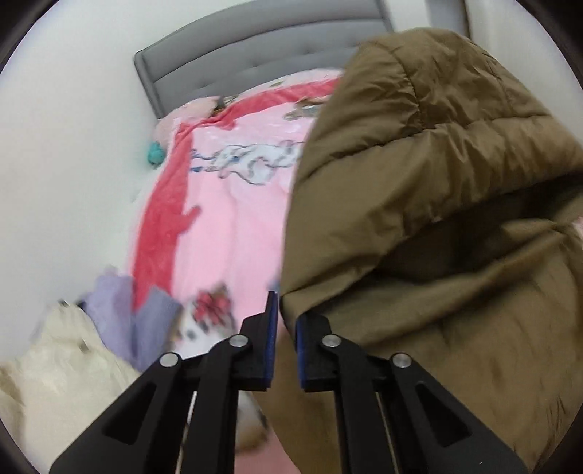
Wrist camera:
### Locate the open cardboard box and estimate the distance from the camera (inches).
I don't see the open cardboard box anywhere in the frame.

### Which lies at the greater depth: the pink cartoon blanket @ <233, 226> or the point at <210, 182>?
The point at <210, 182>.

